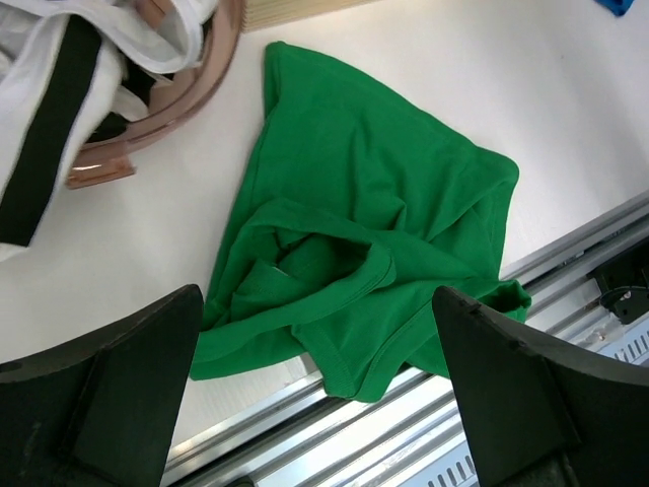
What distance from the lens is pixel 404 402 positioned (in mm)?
365

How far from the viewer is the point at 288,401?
340 millimetres

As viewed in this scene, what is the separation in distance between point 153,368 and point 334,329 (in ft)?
0.73

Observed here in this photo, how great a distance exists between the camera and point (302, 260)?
322mm

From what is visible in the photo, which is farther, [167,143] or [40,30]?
[167,143]

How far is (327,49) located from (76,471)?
0.39 meters

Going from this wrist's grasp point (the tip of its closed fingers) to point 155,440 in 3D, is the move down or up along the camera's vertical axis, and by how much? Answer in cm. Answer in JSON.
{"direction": "down", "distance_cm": 3.5}

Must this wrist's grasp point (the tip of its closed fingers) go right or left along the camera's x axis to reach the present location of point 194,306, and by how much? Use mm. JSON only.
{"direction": "left", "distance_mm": 45}

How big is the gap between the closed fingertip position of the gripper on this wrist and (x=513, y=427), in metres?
0.08

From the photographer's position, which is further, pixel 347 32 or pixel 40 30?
pixel 347 32

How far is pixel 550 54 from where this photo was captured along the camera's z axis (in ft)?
1.49

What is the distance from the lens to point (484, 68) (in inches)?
16.89

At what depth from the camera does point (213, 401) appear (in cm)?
32.4

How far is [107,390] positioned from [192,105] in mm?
201

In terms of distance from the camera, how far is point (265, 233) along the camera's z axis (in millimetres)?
327

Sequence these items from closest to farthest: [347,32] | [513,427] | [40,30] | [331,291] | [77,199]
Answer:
1. [513,427]
2. [40,30]
3. [331,291]
4. [77,199]
5. [347,32]

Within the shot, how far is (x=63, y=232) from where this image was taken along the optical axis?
0.31m

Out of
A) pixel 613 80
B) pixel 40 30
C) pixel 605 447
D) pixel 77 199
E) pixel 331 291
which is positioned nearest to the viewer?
pixel 605 447

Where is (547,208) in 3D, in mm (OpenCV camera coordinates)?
(243, -42, 431)

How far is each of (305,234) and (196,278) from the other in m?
0.10

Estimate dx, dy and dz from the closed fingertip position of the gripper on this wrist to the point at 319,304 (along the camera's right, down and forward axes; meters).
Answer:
(-0.003, 0.023, 0.144)

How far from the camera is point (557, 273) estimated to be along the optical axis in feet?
1.40

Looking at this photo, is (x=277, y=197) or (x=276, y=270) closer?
(x=276, y=270)

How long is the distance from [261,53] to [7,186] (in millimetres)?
250

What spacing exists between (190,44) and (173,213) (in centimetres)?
14.2

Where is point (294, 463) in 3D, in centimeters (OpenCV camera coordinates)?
(-2.7, 18.4, 33.5)

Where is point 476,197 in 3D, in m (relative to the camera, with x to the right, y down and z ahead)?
(0.143, -0.047, 0.375)
